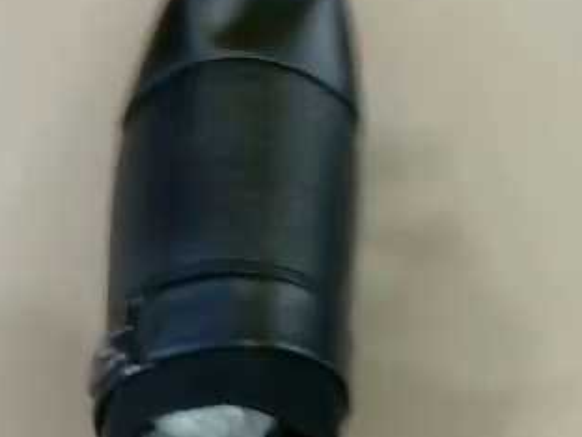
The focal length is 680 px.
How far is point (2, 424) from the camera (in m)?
0.270
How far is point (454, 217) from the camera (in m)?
0.268
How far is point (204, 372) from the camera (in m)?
0.179
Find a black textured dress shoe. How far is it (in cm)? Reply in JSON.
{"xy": [221, 365], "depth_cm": 18.0}
